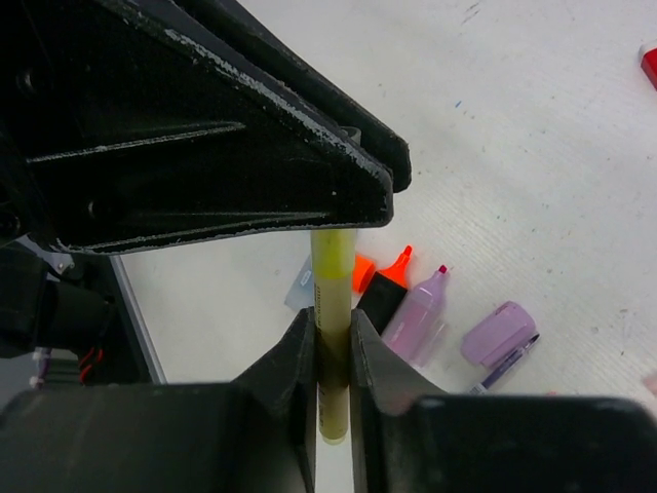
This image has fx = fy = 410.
* **the spot at pixel (x=47, y=289) z-depth:** 356mm
* **the spot at pixel (x=585, y=409) vs the spot at pixel (x=351, y=77) nearer camera:** The spot at pixel (x=585, y=409)
* **the spot at pixel (x=391, y=214) compared to the spot at pixel (x=192, y=444), nearer:** The spot at pixel (x=192, y=444)
* **the spot at pixel (x=358, y=148) z distance from camera:** 83mm
* **distance from camera to the spot at pixel (x=389, y=354):** 97mm
